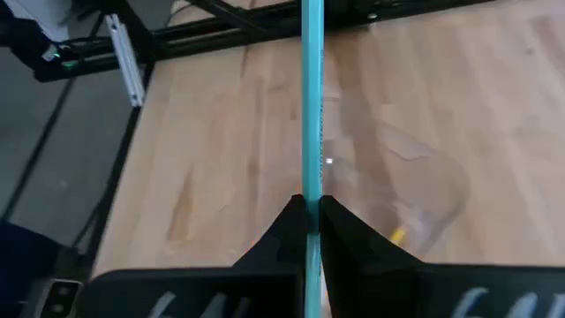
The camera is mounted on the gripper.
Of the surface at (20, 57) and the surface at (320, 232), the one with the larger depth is the surface at (20, 57).
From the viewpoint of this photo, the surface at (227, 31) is 53.4 cm away.
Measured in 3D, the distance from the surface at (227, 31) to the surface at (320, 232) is 53.2 cm.
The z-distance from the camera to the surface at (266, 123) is 43.3 cm.
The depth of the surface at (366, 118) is 40.0 cm.
